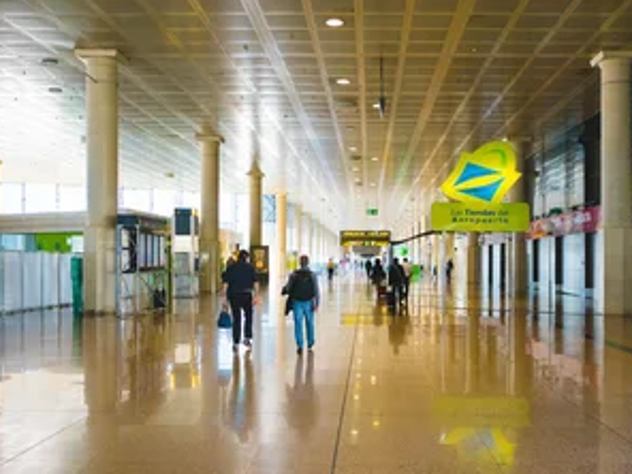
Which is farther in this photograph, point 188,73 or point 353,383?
point 188,73

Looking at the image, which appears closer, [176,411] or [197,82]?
[176,411]

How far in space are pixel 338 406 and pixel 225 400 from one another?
4.45 feet

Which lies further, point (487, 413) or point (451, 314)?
point (451, 314)

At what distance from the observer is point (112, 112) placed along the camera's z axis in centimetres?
2283

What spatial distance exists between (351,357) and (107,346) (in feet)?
15.6

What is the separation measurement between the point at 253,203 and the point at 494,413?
4432cm

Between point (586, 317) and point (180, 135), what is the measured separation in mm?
21222

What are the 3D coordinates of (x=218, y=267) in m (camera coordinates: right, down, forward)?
(-4.49, 1.44, 38.66)

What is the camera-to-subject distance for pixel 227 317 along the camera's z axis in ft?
49.6

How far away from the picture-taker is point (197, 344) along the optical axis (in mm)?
15497

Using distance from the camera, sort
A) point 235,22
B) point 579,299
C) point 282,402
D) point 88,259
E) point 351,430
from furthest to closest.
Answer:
point 579,299
point 88,259
point 235,22
point 282,402
point 351,430

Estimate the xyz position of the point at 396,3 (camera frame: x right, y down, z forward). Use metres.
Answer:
(1.73, -5.02, 17.14)

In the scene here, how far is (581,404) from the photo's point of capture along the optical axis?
885 centimetres

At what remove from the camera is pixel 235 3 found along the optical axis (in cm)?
1755

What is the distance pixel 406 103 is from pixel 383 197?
43.6 metres

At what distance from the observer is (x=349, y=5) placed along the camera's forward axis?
17.4m

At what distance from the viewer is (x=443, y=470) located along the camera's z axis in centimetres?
616

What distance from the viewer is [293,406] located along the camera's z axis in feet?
29.3

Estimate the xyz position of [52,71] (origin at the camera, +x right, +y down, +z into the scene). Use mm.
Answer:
(-7736, -4912, 24689)

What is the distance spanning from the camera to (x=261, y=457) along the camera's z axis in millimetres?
6637

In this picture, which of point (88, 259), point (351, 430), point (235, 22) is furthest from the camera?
point (88, 259)

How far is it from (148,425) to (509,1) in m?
12.6
